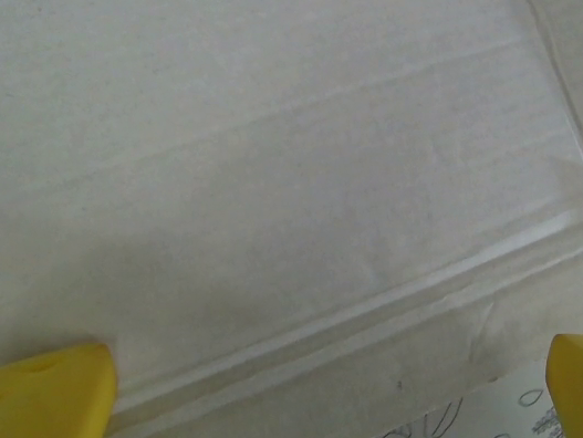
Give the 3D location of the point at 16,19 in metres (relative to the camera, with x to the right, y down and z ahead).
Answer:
(-0.066, -0.048, 0.105)

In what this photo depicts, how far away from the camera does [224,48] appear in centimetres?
10.9

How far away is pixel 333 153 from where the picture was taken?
11.0cm

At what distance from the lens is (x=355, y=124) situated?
0.111 metres

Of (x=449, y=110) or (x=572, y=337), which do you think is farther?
(x=449, y=110)

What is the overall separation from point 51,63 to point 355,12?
77mm

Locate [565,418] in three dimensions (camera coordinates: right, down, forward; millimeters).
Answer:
(56, 41, 86)

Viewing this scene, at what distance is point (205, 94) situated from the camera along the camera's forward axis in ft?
0.353

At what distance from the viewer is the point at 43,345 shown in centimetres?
10.1

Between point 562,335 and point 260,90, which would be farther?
point 260,90

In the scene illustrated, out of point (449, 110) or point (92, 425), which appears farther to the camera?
point (449, 110)

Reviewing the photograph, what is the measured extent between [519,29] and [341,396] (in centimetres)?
11.2

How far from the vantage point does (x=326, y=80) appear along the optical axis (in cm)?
11.1

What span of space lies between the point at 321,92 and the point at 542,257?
0.244 ft

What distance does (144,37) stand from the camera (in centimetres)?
10.7

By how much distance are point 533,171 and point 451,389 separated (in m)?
0.062

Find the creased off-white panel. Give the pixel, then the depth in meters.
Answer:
(295, 157), 0.109 meters

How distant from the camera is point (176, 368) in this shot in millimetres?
103
